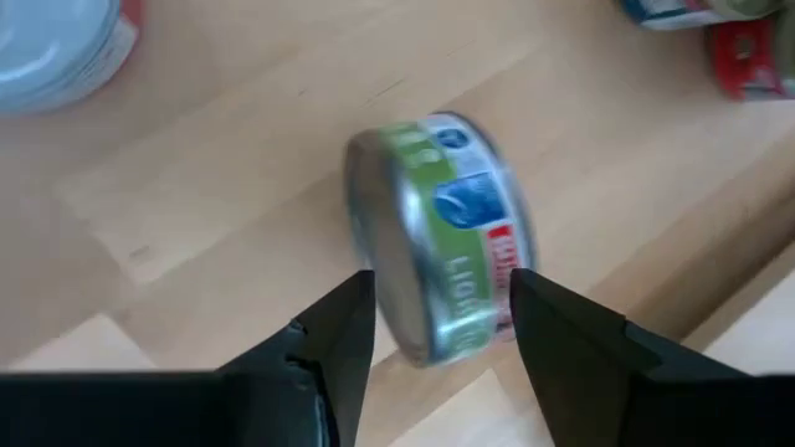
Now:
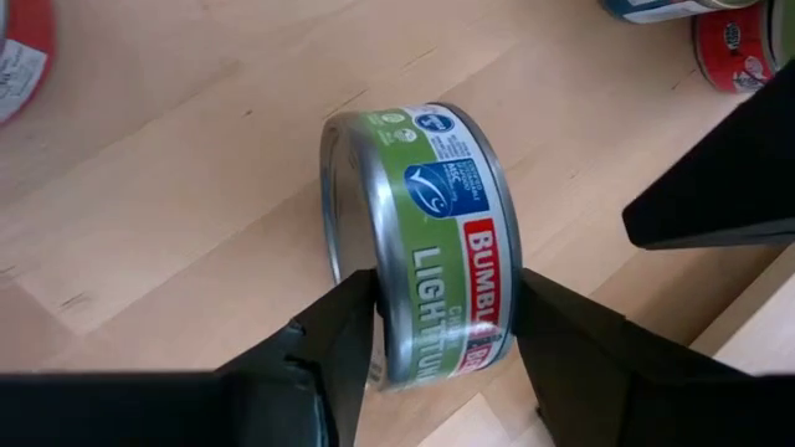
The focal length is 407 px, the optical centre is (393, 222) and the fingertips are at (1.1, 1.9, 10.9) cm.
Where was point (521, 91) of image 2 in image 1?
[540, 90]
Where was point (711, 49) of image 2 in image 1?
[723, 57]
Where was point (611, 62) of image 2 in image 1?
[627, 64]
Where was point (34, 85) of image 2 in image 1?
[124, 58]
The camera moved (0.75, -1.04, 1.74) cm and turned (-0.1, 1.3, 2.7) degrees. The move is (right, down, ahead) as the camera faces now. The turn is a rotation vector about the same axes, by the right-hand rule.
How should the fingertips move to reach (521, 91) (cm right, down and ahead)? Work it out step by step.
Same point in image 1: (540, 90)
Lens distortion: small
Without the rotation = (540, 90) rotated by (0.1, -1.3, -2.7) degrees = (523, 84)
Parallax in y = 84 - 91 = -7 px, too small to triangulate
Depth by eye ≈ 18.5 cm
Right of the camera = (x - centre x) * depth / focal length = (521 - 393) * 18.5 / 407 = 5.8 cm
Down from the camera = (y - centre y) * depth / focal length = (91 - 222) * 18.5 / 407 = -6.0 cm
Offset = (right, down, depth) - fingertips = (5.8, -6.0, 18.5) - (1.1, 1.9, 10.9) = (4.7, -7.9, 7.6) cm
Between the fingers? no
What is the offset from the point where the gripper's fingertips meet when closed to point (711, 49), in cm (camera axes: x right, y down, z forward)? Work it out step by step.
Same point in image 1: (723, 57)
Lens distortion: small, but the parallax is too slight for a reliable depth
Depth by eye ≈ 21.3 cm
Right of the camera ≈ 16.9 cm
Down from the camera ≈ -9.2 cm
Offset = (right, down, depth) - fingertips = (16.9, -9.2, 21.3) - (1.1, 1.9, 10.9) = (15.8, -11.1, 10.4) cm
Between the fingers? no
